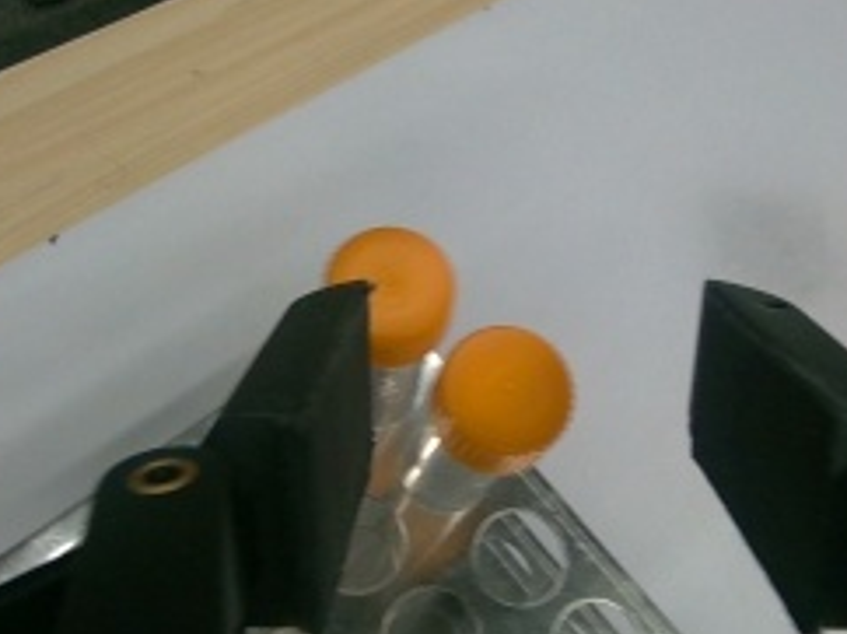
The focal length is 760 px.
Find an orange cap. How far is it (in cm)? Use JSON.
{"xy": [390, 260], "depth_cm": 12.2}
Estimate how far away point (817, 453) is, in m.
0.075
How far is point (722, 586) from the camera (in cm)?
23.1
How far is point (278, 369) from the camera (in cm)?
7.6
